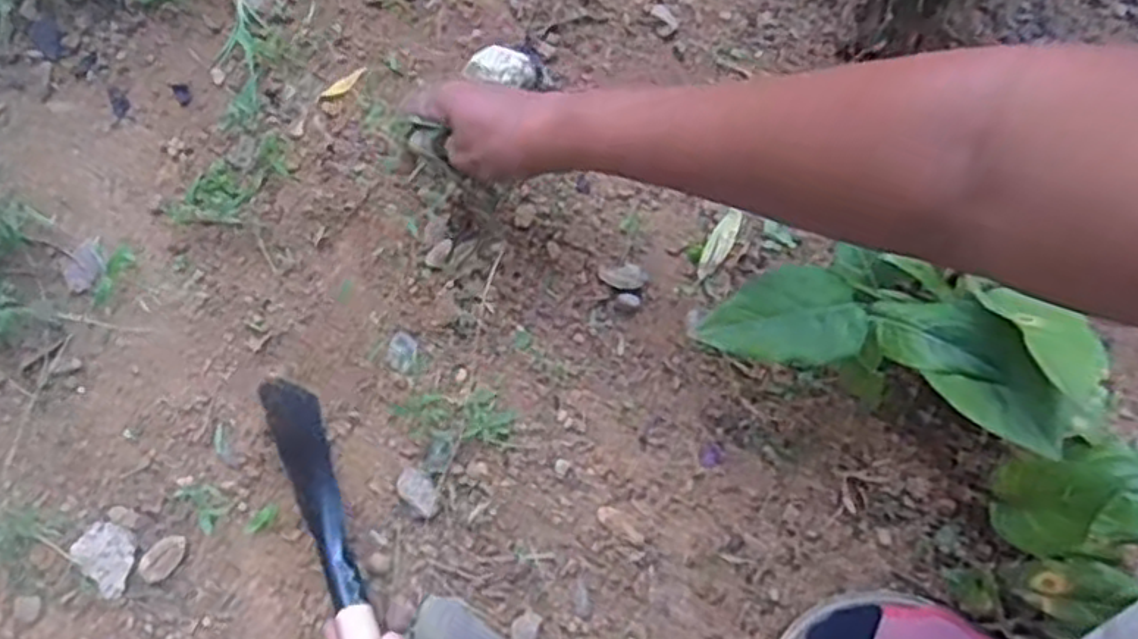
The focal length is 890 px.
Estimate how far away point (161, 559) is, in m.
0.569
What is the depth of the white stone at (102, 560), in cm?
57.4
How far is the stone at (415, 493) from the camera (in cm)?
58.2
